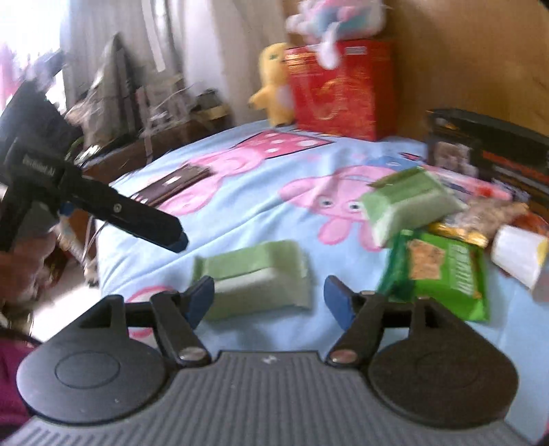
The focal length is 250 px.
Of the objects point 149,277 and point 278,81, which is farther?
point 278,81

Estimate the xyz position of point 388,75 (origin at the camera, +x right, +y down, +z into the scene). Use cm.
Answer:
(22.8, -27.2, 38.9)

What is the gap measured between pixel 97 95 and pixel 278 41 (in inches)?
26.11

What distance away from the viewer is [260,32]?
66.9 cm

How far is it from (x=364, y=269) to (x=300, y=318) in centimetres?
5.8

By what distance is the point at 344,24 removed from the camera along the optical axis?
0.324 meters

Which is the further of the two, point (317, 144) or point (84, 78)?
point (84, 78)

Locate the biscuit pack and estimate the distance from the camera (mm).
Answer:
(442, 270), 125 mm

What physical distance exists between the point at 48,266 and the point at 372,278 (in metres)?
1.541

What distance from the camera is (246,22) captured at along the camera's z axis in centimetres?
64.3

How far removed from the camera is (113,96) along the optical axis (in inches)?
26.78

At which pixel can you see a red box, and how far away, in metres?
(339, 89), 0.423 metres

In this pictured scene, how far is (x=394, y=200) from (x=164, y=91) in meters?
0.790

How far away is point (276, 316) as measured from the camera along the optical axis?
0.151 metres

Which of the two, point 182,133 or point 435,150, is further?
point 182,133

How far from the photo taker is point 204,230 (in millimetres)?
254

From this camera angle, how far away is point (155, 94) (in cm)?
69.4

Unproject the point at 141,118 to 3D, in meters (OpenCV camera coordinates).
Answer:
(-0.401, -0.326, 0.703)

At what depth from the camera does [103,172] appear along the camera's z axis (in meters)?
0.617
